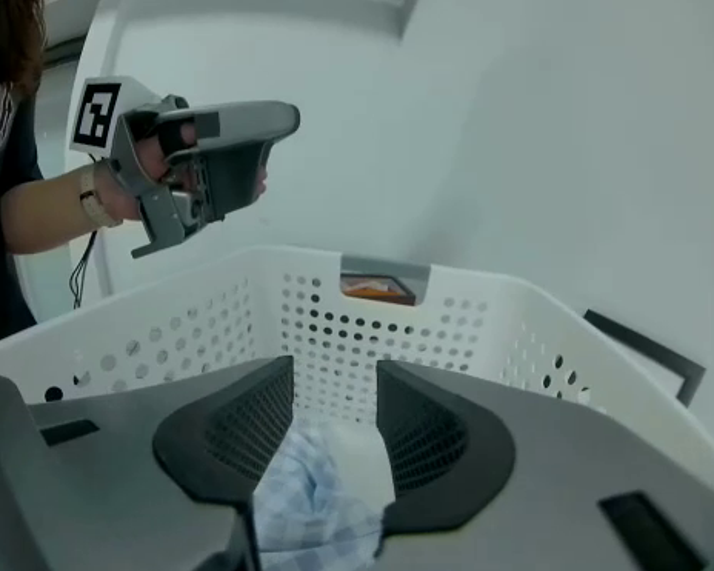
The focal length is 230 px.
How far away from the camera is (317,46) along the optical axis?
0.467 m

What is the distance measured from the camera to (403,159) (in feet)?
2.203

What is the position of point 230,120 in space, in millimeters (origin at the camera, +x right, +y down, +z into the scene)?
(-91, -117, 126)

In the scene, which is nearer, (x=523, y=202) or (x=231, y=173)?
(x=231, y=173)

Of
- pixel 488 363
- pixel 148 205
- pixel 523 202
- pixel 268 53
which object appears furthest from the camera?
pixel 268 53

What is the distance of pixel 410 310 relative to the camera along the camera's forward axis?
21.7 centimetres

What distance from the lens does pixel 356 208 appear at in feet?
2.284

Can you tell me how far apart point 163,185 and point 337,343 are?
218mm

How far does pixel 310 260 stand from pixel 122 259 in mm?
744

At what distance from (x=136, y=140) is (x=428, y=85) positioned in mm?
655

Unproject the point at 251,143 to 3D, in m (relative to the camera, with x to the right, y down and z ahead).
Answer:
(-0.081, -0.108, 0.147)

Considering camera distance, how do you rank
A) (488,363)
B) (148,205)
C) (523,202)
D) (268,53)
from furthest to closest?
(268,53) → (523,202) → (488,363) → (148,205)

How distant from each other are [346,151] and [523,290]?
2.023ft

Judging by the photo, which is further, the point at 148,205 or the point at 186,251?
the point at 186,251

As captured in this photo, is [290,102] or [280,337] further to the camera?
[290,102]

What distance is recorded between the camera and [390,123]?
62.5 cm

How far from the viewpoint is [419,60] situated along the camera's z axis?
0.466 meters

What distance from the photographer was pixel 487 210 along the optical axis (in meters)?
0.447

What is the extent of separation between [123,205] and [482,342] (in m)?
0.359

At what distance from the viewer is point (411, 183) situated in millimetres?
662

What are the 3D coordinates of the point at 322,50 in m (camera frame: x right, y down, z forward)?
(-0.087, -0.696, 0.475)

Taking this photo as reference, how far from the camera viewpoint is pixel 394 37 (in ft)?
1.684

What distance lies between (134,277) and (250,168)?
718 millimetres
